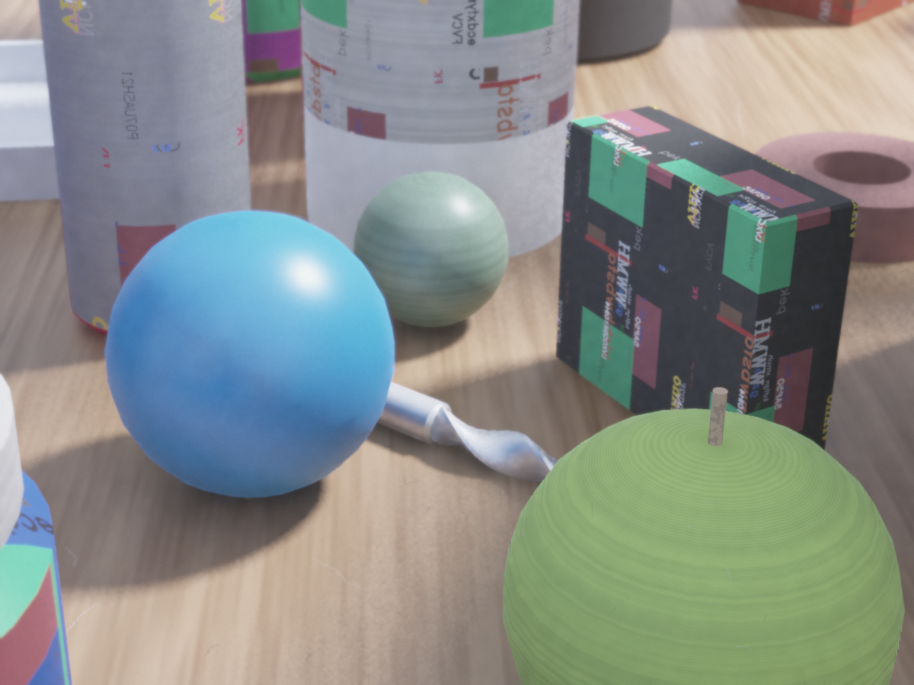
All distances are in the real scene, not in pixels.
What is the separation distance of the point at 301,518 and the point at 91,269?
0.112 metres

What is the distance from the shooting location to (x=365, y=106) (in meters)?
0.482

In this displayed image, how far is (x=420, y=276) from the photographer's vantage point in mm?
435

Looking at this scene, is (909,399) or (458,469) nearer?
(458,469)

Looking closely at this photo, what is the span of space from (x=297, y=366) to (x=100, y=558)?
64 mm

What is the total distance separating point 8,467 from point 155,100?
241 millimetres

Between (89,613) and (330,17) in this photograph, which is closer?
(89,613)

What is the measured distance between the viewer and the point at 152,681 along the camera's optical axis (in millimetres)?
317

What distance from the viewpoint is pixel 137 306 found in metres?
0.349

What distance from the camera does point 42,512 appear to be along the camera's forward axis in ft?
0.663

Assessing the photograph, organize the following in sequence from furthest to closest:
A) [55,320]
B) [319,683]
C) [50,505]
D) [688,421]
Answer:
1. [55,320]
2. [50,505]
3. [319,683]
4. [688,421]

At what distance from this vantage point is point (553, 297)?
479 millimetres

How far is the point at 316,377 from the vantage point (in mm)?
344

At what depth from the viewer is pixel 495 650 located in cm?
32.8

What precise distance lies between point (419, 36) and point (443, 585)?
0.186m

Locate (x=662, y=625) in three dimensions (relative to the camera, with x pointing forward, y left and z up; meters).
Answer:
(0.256, -0.033, -0.045)

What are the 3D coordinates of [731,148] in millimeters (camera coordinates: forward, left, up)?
(395, -68, 48)
